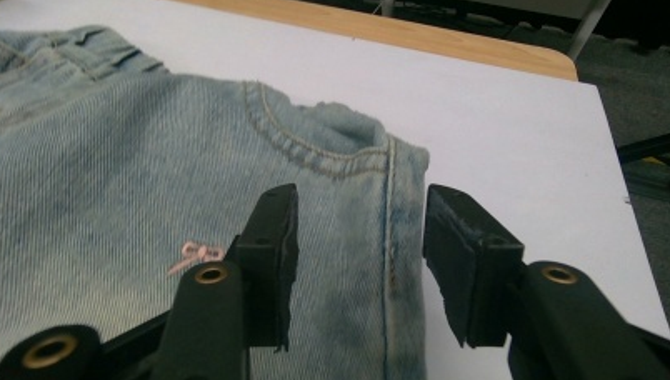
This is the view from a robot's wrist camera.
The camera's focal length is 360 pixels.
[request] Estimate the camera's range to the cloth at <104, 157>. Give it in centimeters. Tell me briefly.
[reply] The cloth at <104, 157> is at a depth of 13.8 centimeters.
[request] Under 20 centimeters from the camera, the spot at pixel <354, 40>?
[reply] no
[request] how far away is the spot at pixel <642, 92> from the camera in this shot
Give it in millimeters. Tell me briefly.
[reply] Measured from the camera, the spot at pixel <642, 92> is 1530 millimeters away.
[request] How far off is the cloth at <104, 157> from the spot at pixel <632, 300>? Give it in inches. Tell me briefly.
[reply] The Euclidean distance from the spot at pixel <632, 300> to the cloth at <104, 157> measures 9.3 inches.
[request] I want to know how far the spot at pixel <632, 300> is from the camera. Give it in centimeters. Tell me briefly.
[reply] The depth of the spot at pixel <632, 300> is 16.8 centimeters.
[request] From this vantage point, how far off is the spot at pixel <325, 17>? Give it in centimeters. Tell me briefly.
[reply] In camera coordinates, the spot at pixel <325, 17> has a depth of 38.8 centimeters.
